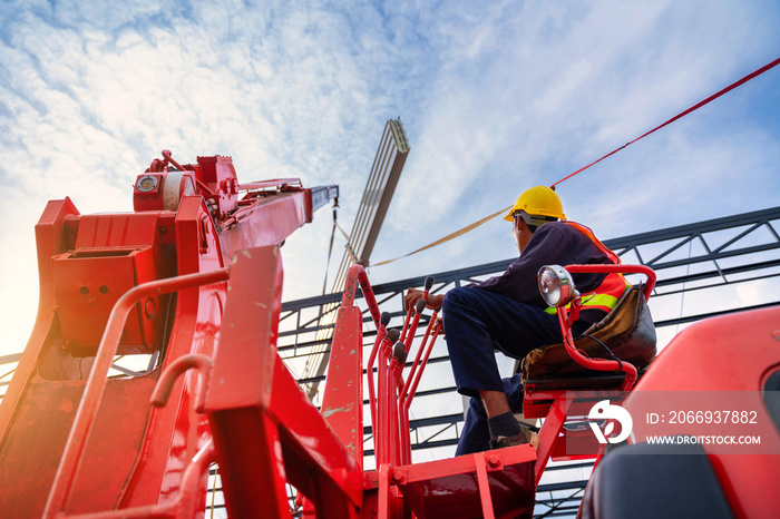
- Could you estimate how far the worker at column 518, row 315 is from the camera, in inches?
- 85.2 in
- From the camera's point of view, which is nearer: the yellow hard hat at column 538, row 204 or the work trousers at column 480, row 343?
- the work trousers
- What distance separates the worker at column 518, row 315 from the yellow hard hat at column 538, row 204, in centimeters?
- 87.8 cm
